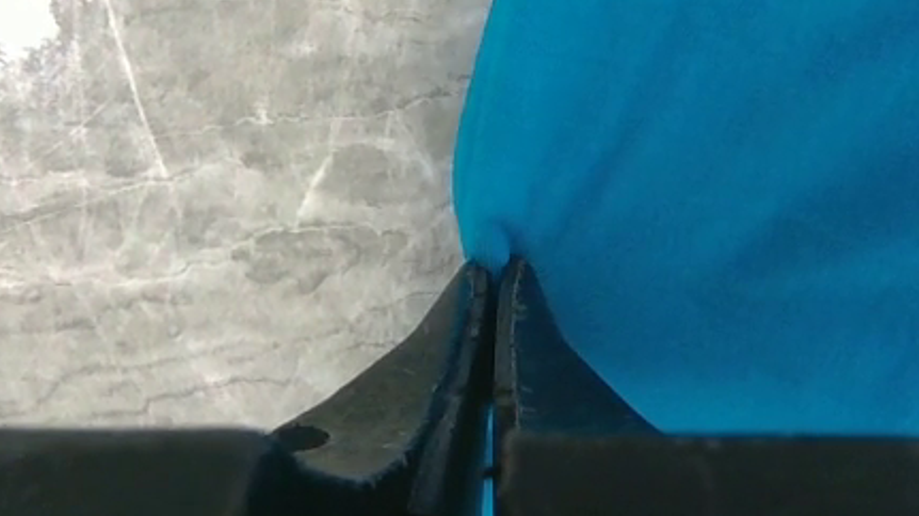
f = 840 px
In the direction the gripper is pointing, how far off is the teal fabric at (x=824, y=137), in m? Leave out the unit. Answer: 0.016
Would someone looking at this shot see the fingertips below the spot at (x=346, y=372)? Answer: no
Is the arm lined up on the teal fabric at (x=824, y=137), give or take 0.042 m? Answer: no
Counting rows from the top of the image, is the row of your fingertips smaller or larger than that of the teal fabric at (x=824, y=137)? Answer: larger
